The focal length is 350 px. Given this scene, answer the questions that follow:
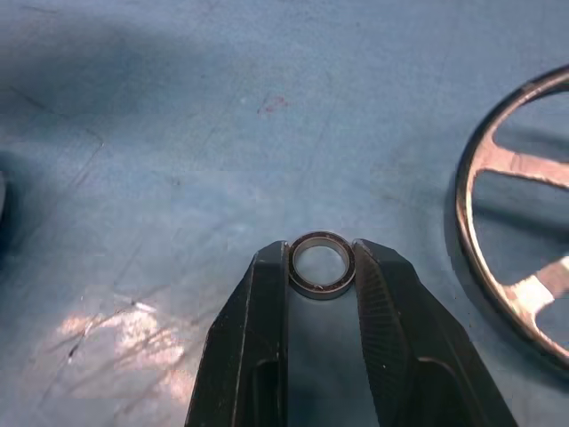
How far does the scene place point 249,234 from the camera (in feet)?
0.363

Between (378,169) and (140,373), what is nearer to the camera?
(140,373)

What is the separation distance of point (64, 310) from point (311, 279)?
72 mm

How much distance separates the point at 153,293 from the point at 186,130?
0.063 metres

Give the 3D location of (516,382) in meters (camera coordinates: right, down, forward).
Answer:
(0.057, 0.041, 0.085)

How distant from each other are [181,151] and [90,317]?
62mm

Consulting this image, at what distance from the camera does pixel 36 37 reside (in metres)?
0.167

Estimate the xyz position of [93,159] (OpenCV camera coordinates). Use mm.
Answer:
(-68, -19, 126)

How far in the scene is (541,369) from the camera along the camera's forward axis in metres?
0.086

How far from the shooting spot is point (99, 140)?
13.1cm

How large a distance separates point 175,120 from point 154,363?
87 mm

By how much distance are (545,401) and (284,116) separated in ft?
0.372

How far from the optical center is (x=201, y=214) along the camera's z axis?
0.374 feet

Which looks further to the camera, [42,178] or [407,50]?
[407,50]

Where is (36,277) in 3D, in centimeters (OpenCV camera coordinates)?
(-7.4, 1.9, 10.5)

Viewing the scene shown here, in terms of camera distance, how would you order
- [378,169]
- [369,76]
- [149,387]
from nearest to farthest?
1. [149,387]
2. [378,169]
3. [369,76]

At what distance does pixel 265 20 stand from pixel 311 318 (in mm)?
140

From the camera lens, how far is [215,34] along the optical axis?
0.534 ft

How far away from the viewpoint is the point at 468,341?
64mm

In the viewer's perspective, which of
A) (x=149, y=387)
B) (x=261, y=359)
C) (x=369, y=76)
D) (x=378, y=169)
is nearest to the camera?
(x=261, y=359)

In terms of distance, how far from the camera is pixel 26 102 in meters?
0.143

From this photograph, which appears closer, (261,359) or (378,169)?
(261,359)

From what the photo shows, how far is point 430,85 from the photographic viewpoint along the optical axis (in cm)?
14.1
